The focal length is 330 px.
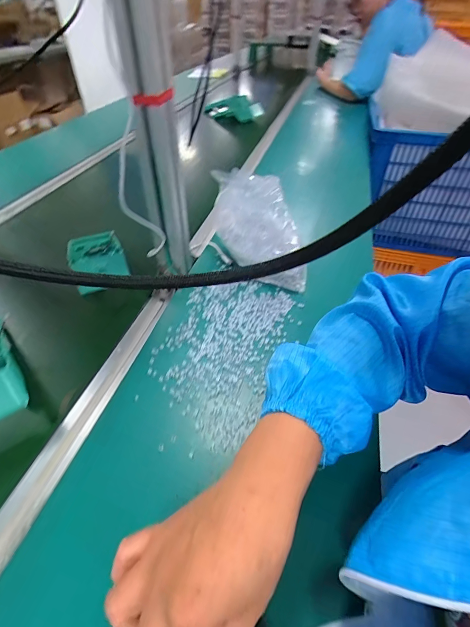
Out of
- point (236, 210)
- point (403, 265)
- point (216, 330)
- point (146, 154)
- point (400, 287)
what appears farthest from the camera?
point (403, 265)

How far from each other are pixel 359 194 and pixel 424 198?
20.3 centimetres

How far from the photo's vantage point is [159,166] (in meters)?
0.417

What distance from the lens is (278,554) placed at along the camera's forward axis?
0.189m

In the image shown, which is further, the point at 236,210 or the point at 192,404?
the point at 236,210

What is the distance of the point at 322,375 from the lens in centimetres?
24.1

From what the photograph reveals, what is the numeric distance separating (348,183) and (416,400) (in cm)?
101.6

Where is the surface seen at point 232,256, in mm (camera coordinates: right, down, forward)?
(-4, -97, 559)

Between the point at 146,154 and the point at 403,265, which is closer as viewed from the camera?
the point at 146,154

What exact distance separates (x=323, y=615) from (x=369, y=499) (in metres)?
0.108

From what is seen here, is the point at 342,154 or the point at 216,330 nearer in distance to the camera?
the point at 216,330

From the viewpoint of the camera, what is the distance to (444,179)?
3.317ft

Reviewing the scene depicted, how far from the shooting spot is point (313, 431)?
0.227m

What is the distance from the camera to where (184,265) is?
0.534 metres

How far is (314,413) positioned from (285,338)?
0.753 feet

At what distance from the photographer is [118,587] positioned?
0.681 feet

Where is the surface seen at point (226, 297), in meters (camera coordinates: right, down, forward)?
(-0.013, -0.024, 0.516)

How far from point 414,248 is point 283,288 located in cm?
89.8

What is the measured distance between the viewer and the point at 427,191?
1056 millimetres

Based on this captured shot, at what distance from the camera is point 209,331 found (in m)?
0.462

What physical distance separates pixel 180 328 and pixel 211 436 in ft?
0.534

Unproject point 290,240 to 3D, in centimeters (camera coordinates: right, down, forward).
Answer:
(8.5, -11.2, 50.8)

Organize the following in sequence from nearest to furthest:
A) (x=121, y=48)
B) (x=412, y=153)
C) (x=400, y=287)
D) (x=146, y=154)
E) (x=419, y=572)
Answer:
(x=419, y=572)
(x=400, y=287)
(x=121, y=48)
(x=146, y=154)
(x=412, y=153)
